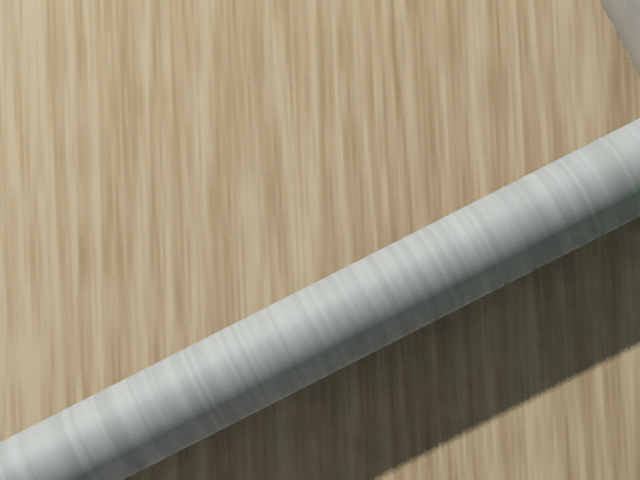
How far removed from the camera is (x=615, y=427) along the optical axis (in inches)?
18.79

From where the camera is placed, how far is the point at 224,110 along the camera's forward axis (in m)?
0.483

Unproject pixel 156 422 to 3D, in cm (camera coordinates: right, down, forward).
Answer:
(-4.5, 5.0, 45.1)

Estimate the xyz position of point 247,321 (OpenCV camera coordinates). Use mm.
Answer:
(-20, 23, 460)

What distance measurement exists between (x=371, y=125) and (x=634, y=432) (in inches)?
4.63

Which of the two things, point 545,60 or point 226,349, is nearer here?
point 226,349

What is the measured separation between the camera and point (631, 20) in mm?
465

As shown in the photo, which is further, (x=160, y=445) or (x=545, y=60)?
(x=545, y=60)

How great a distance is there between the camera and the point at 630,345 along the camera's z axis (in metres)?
0.479

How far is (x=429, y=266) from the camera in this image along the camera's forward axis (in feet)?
1.492

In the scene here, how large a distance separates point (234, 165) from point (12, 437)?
0.330 feet

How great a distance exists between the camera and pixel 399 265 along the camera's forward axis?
1.496 feet

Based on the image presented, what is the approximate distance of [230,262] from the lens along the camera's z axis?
1.574ft

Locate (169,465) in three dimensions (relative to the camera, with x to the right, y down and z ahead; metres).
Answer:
(-0.043, 0.065, 0.475)

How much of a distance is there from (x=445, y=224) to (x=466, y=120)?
0.128 feet

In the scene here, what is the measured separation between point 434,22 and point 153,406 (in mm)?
140

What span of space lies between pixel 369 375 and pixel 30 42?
13.9 cm

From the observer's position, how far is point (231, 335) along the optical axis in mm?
457

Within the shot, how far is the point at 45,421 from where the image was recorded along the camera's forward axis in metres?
0.460

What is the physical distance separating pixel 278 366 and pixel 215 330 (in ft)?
0.108

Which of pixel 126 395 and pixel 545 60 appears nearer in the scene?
pixel 126 395
